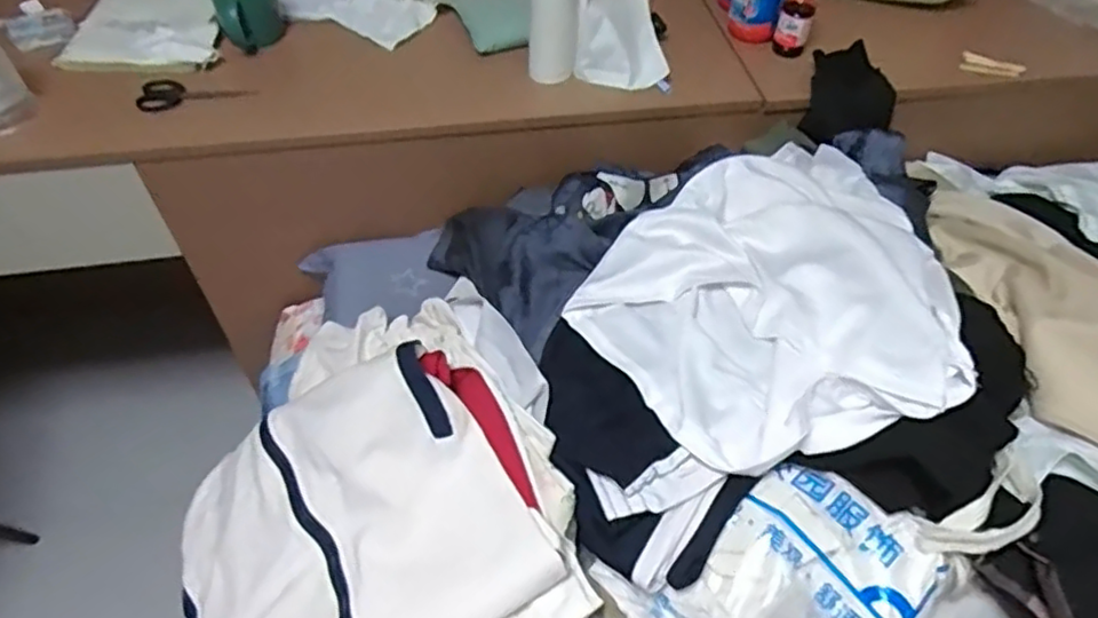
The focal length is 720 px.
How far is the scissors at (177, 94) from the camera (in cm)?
93.0
